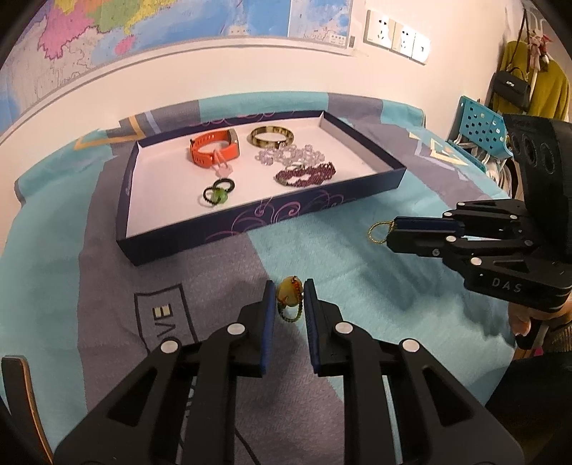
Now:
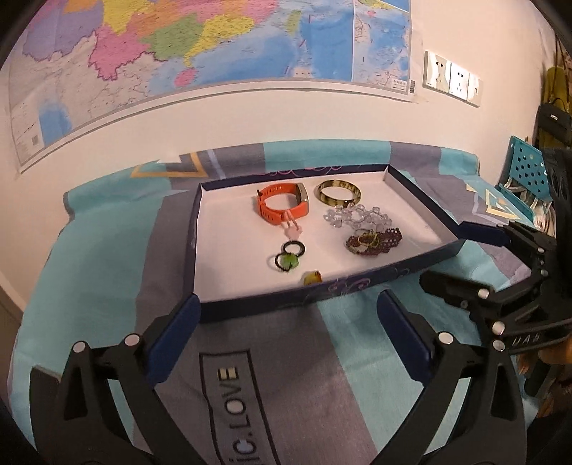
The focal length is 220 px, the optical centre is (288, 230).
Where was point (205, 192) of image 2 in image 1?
[141, 149]
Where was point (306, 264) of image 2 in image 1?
[235, 197]
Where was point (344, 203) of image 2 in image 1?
[276, 144]
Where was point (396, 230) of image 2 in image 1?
[329, 165]
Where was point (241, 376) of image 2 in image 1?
[174, 312]
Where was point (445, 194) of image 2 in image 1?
[385, 138]
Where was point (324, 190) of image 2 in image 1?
[257, 135]
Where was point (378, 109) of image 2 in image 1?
[314, 62]
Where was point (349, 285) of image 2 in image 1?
[277, 210]
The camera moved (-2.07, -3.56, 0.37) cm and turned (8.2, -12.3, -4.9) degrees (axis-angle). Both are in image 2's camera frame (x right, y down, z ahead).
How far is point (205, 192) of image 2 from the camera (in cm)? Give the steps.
Match in image 1: (141, 149)
Lens distortion: too large to triangulate
Depth by eye ≈ 27.9 cm
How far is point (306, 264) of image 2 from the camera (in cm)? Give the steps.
Match in image 1: (235, 197)
Lens distortion: small
With the camera's turn undone = (235, 197) rotated by (-8.2, 12.3, 4.9) degrees = (285, 227)
Shift in y = 227 − 264 = -37 px
Pixels from centre = 227 − 230 = -3 px
Depth = (focal length × move down − pixels from centre × move ahead) ÷ shift = (220 × (-3.56) − (-3) × 0.37) ÷ (-37) = (-783.2 − (-1.11)) ÷ (-37) = -782.09 ÷ (-37) = 21.1 cm
